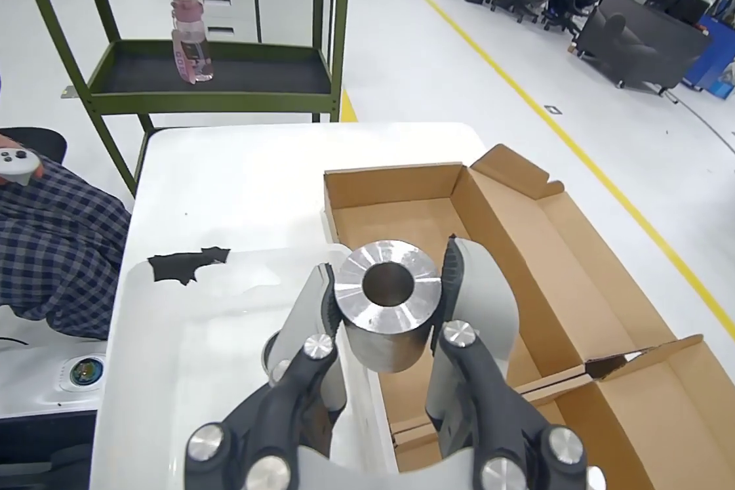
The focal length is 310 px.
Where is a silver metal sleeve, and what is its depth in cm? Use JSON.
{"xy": [388, 288], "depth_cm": 12.6}
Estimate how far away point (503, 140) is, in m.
1.842
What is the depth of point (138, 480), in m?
0.239
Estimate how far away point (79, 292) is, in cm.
47.4
